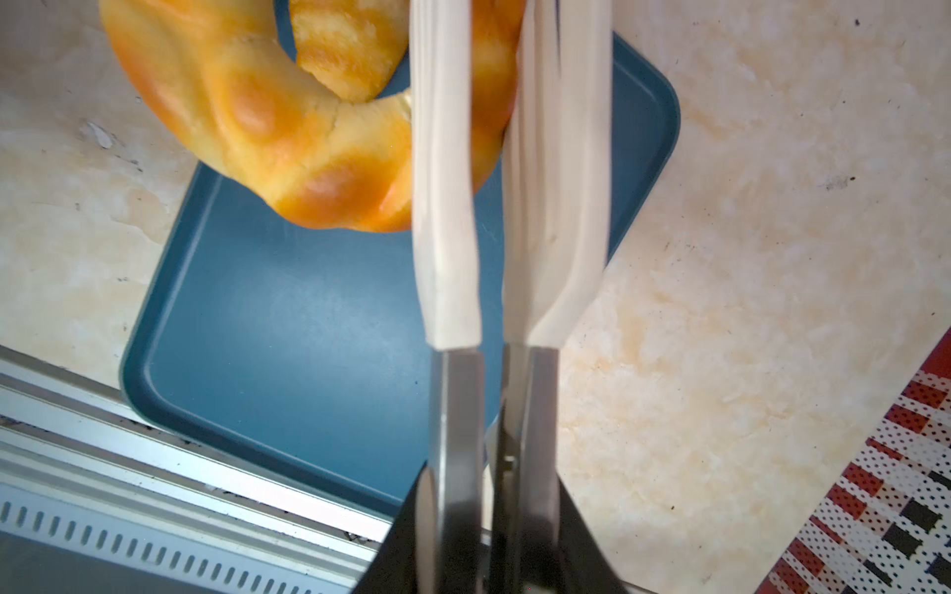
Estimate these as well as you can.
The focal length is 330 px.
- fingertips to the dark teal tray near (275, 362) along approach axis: 13.9 cm
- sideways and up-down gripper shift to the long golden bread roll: left by 4.4 cm, up by 7.9 cm
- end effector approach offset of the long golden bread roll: 3.6 cm
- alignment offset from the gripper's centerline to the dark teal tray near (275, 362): left by 15.2 cm, down by 6.9 cm
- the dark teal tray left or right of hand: left
